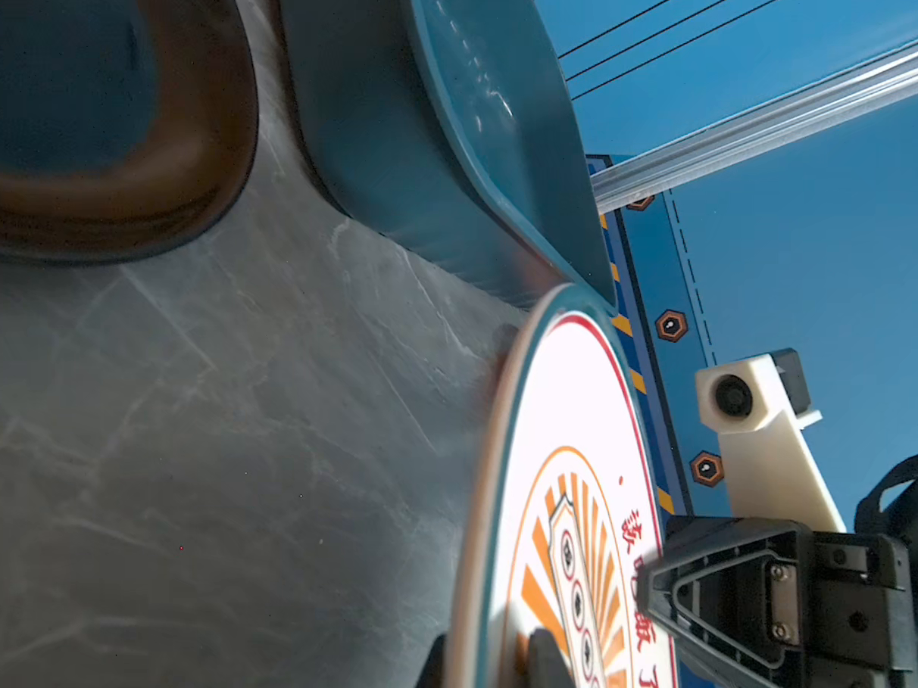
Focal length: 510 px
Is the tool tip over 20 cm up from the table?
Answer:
no
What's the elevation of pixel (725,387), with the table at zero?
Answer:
approximately 13.8 cm
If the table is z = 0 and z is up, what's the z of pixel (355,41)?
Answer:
approximately 4.6 cm
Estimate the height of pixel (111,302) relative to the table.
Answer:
approximately 0.0 cm
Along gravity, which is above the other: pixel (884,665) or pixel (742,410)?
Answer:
pixel (884,665)
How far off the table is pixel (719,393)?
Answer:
approximately 13.5 cm
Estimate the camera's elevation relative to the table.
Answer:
approximately 13.2 cm
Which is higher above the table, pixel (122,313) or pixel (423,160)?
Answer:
pixel (423,160)
